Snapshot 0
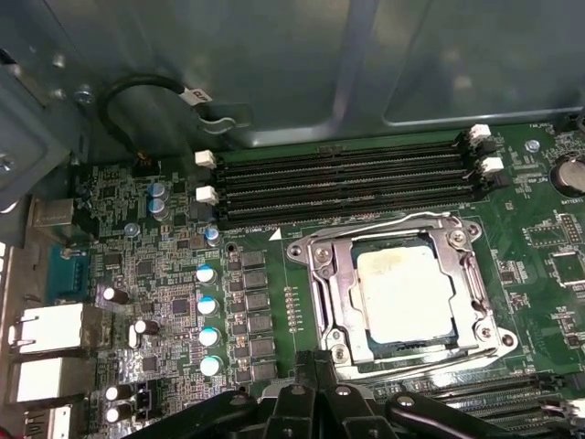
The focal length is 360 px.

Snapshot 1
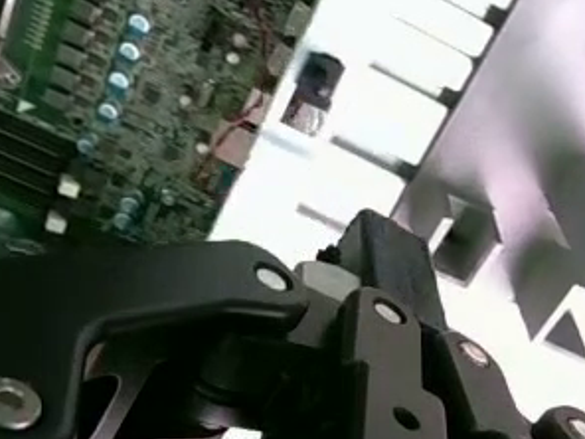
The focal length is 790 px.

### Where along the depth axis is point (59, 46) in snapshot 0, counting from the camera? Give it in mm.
129 millimetres

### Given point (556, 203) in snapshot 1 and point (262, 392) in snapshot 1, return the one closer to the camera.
point (262, 392) in snapshot 1

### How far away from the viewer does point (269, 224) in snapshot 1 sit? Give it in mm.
206 millimetres

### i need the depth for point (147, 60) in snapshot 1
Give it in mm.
345 millimetres

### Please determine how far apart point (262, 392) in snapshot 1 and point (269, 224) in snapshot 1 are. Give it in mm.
97 millimetres

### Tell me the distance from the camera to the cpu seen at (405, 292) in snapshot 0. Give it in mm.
172 millimetres

